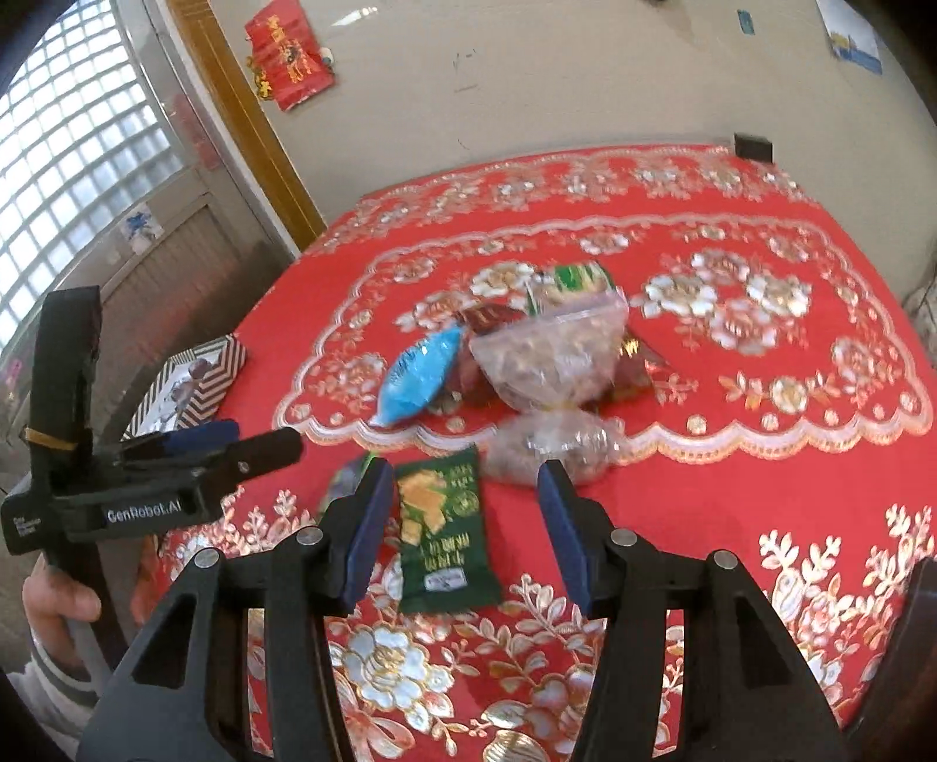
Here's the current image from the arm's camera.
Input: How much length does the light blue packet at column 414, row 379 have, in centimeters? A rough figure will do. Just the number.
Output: 8
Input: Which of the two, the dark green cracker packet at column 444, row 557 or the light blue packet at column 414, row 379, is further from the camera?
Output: light blue packet
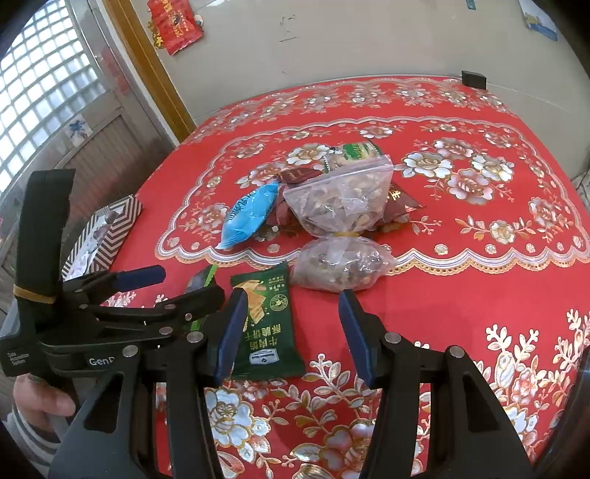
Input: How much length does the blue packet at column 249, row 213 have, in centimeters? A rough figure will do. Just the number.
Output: 8
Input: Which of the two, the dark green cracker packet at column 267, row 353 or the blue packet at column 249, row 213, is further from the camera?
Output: blue packet
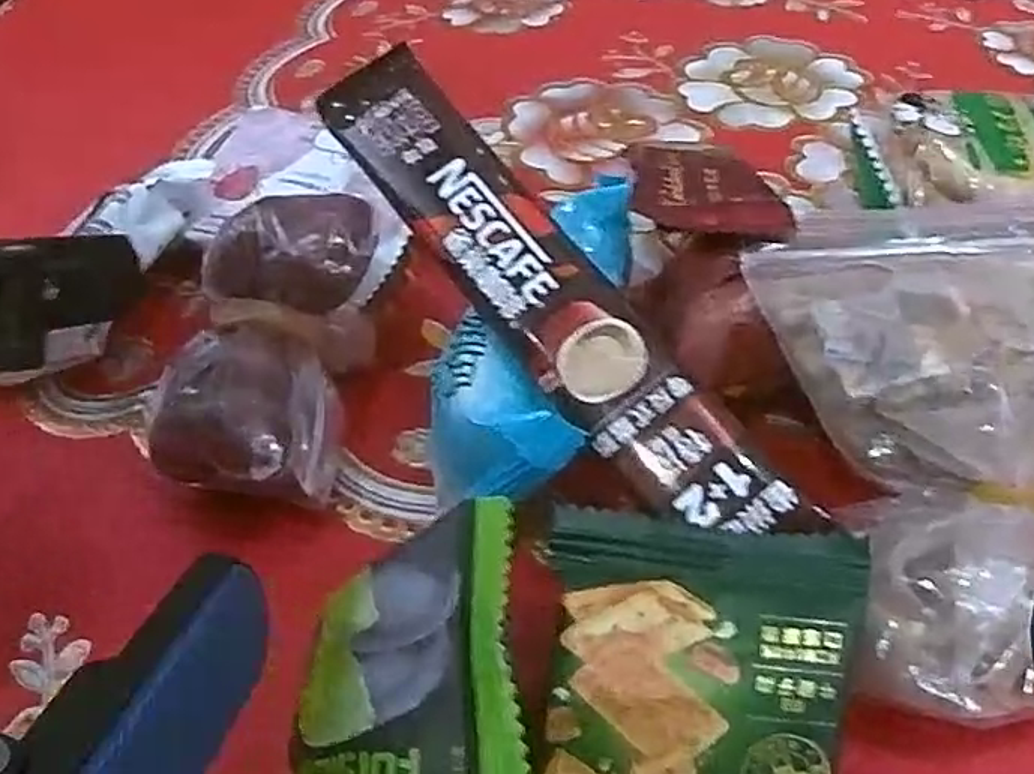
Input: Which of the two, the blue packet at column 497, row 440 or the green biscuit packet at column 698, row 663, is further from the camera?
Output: blue packet
